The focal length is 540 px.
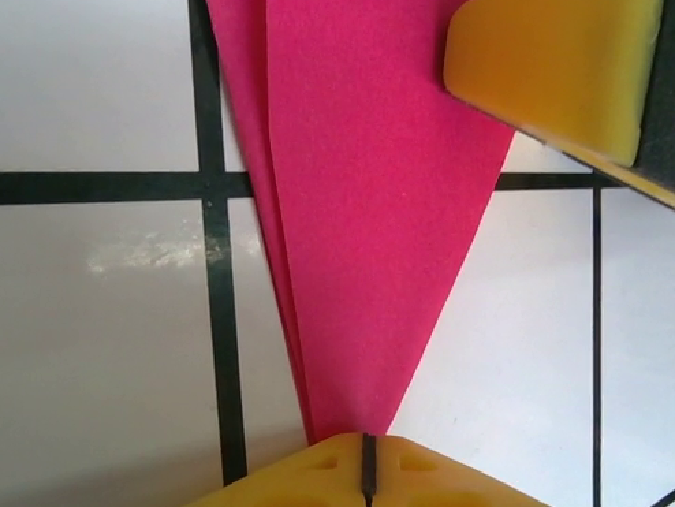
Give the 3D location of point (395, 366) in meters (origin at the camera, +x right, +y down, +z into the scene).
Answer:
(0.011, 0.021, 0.098)

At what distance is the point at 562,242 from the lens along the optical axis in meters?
0.126

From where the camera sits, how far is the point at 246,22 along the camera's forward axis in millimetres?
80

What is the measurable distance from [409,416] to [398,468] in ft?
0.080

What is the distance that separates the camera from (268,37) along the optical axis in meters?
0.082

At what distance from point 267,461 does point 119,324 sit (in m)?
0.032

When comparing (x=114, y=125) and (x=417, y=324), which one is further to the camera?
(x=417, y=324)

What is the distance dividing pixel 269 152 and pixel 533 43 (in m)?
0.044

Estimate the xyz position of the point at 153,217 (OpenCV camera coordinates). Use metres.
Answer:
(-0.025, -0.005, 0.075)

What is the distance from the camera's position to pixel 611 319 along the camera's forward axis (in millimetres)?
140

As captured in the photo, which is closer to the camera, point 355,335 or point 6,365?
point 6,365

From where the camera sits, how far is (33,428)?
68 mm

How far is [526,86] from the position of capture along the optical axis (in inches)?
3.33

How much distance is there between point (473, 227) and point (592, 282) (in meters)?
0.048

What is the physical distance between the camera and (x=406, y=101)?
0.317ft

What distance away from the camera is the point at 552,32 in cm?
8.0

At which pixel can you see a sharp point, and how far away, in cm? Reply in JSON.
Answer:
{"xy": [364, 209], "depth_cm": 9.3}
